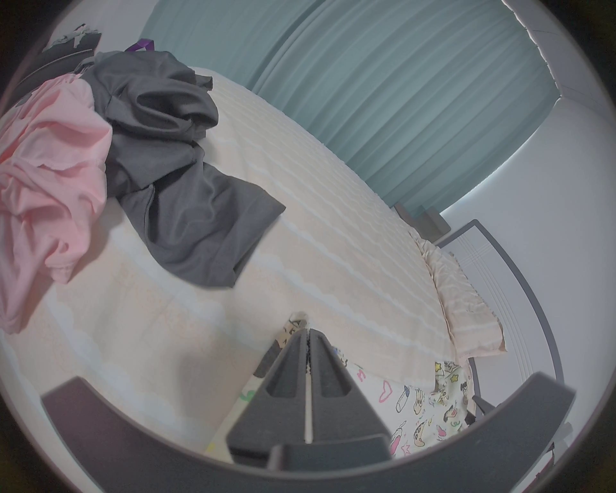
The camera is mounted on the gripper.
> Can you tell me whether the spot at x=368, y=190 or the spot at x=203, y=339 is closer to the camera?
The spot at x=203, y=339, I think.
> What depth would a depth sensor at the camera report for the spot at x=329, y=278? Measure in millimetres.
Roughly 218 mm.
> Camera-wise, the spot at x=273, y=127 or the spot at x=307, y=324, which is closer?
The spot at x=307, y=324 is closer.
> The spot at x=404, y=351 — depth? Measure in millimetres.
I'd estimate 228 mm.
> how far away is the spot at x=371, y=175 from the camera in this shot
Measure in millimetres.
1159 mm.
